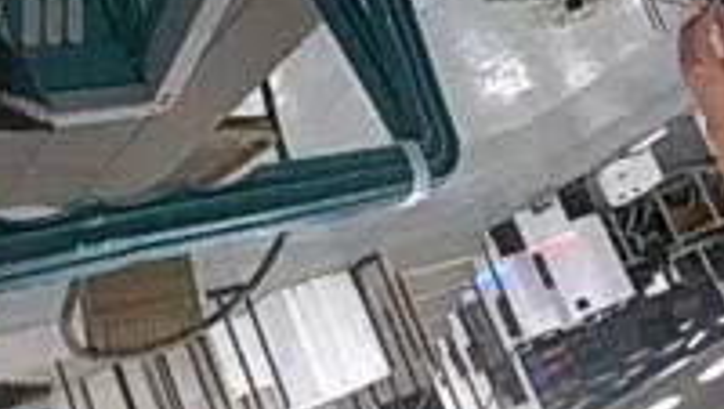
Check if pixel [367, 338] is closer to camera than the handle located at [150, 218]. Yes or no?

no

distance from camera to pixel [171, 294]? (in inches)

approximately 75 in

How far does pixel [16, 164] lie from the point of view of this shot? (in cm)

approximately 70 cm

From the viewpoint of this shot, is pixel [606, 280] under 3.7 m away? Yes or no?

no

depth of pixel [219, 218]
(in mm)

approximately 178 mm

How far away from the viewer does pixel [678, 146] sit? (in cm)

approximately 575 cm

